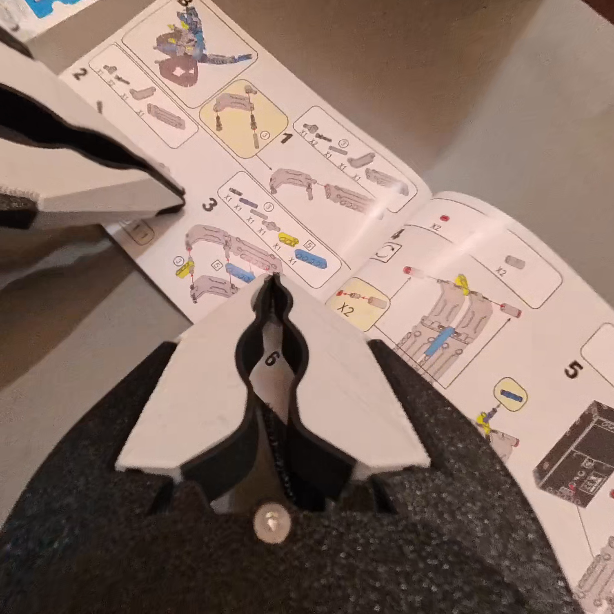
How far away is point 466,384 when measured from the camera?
0.14 m

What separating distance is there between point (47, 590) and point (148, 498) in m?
0.02

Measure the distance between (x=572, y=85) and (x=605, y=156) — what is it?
0.04 meters

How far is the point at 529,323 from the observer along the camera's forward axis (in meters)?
0.15

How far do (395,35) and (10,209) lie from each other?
20.5 cm

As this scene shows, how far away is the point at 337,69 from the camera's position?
18.1cm

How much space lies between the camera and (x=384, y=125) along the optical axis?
0.581 feet

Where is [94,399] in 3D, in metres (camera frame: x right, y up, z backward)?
(-0.095, -0.042, -0.138)

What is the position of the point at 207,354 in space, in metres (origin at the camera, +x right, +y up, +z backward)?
(-0.028, -0.013, -0.089)

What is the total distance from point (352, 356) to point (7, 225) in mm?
109

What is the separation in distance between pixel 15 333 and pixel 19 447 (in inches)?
2.00

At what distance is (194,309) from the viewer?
14.9 centimetres

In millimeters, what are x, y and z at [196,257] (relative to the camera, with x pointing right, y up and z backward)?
(-54, 23, -153)

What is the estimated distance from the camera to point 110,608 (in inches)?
1.57

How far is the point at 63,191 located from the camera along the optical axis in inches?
3.90

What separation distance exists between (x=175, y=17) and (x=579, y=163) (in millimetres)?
226

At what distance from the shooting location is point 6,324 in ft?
0.46

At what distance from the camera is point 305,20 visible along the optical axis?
0.19 meters
